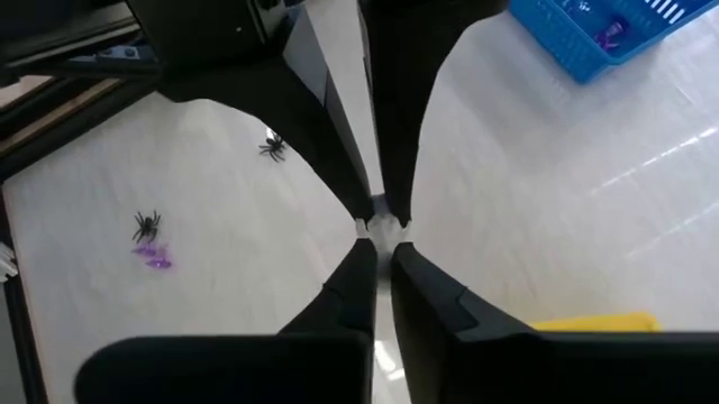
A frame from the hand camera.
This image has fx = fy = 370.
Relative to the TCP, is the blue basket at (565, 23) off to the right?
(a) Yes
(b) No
(a) Yes
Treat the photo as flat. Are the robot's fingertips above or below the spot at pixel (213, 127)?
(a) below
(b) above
(a) below
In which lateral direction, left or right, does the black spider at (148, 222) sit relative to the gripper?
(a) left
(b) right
(a) left
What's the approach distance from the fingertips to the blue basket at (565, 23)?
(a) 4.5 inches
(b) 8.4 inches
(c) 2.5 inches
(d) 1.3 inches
(b) 8.4 inches
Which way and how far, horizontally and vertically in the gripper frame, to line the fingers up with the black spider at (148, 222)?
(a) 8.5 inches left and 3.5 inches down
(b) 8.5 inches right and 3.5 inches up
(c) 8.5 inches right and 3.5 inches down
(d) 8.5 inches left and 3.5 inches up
(a) 8.5 inches left and 3.5 inches down
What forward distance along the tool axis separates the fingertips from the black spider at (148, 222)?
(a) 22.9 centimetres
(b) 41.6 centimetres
(a) 22.9 centimetres
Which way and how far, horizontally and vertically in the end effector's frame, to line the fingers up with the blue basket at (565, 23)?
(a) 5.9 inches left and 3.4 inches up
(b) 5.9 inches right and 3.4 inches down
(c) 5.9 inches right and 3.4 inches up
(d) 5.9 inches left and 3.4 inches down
(c) 5.9 inches right and 3.4 inches up
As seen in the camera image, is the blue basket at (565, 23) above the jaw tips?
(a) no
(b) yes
(b) yes
